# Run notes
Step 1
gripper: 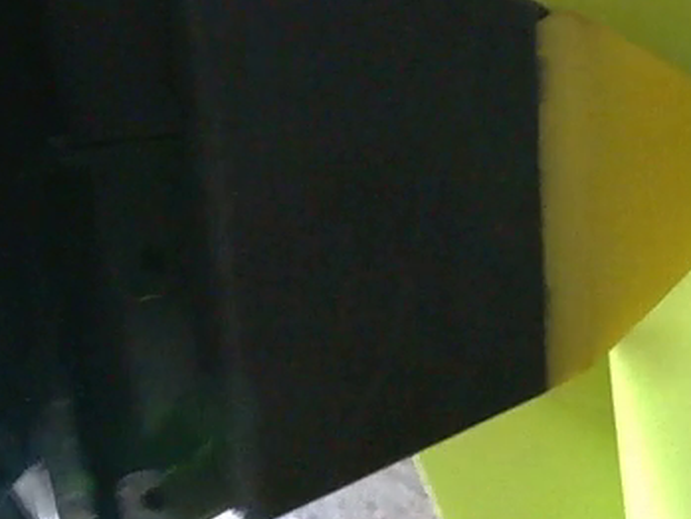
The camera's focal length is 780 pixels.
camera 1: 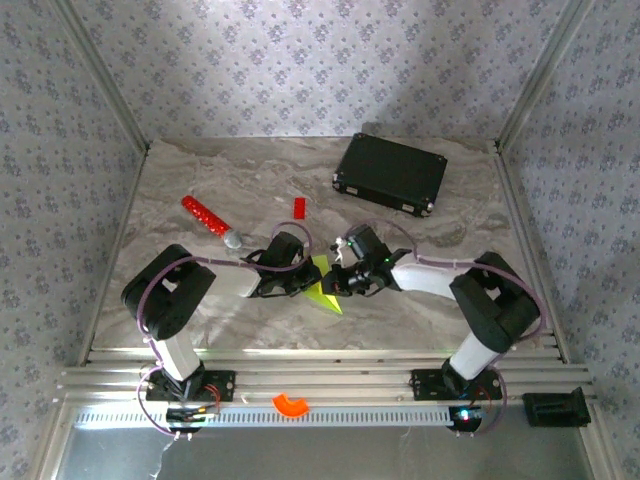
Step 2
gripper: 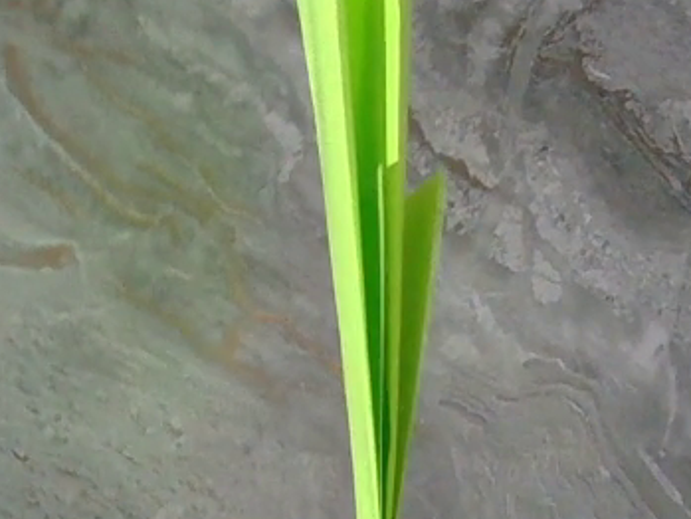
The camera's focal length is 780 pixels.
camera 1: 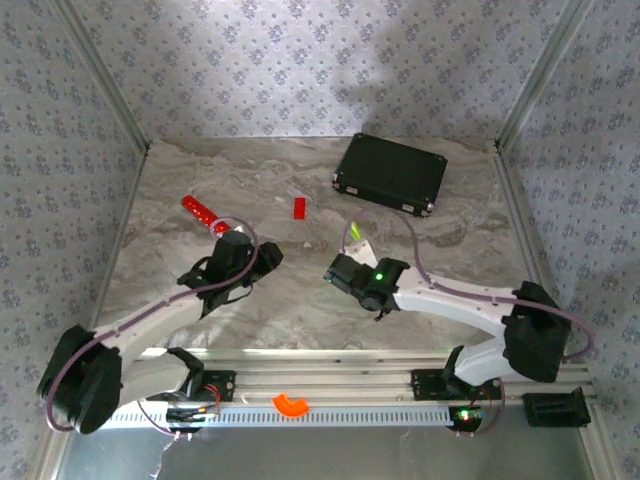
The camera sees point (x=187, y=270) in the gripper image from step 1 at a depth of 76 millimetres.
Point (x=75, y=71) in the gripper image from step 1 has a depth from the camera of 70 millimetres.
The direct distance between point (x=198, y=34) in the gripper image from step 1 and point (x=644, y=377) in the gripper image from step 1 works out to 78 millimetres.
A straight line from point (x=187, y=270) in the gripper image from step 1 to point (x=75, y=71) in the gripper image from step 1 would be 20 millimetres long.
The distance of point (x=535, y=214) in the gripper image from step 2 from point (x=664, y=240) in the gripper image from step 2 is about 54 millimetres.
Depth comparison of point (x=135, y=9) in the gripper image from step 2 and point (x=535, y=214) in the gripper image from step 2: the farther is point (x=535, y=214) in the gripper image from step 2.
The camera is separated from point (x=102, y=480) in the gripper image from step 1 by 81 millimetres.
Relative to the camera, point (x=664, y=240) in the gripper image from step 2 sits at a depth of 263 millimetres.
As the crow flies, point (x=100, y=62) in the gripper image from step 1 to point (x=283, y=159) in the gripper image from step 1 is 19 millimetres.
